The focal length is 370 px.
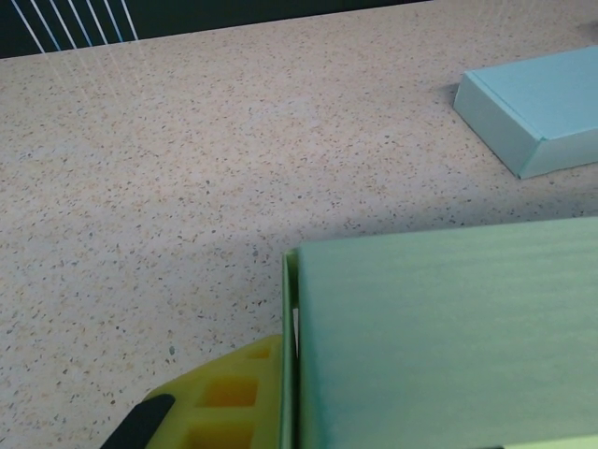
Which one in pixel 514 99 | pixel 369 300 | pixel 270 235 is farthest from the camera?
pixel 514 99

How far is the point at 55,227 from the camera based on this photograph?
0.284 meters

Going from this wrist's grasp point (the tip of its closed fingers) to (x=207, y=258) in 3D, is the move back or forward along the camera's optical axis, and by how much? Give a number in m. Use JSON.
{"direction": "forward", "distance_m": 0.173}

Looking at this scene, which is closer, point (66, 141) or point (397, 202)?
point (397, 202)

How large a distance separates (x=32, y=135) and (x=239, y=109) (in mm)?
202

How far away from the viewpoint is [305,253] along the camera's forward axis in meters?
0.065

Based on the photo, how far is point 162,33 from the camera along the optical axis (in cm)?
45.7

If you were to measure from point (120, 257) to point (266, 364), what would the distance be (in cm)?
23.0

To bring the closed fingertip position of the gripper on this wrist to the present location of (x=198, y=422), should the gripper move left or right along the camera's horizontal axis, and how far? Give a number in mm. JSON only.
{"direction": "left", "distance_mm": 17}

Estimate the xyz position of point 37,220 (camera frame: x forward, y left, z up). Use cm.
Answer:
(28.8, 20.9, 0.3)

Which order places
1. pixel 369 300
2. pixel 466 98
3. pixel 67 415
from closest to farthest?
1. pixel 369 300
2. pixel 67 415
3. pixel 466 98

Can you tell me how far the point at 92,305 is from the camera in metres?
0.245

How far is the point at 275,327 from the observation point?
0.772 ft

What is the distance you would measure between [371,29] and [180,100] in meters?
0.262

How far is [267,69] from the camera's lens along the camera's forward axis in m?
0.411

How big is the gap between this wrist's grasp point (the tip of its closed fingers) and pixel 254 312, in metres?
0.153

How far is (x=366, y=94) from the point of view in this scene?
1.248 feet

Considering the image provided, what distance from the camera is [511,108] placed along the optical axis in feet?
0.988

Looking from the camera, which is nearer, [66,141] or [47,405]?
[47,405]

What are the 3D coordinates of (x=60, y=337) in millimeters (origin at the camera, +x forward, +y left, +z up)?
(233, 154, -73)

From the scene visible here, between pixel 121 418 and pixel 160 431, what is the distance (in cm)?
18.9

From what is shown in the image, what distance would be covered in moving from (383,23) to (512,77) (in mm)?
212

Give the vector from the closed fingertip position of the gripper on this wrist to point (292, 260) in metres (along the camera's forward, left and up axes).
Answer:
(-0.022, 0.002, 0.027)

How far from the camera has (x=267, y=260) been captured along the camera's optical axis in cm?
26.5

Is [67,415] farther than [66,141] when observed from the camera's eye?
No

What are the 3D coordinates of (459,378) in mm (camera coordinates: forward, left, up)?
(46, -21, -20)

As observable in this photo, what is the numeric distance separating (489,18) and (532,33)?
0.191 feet
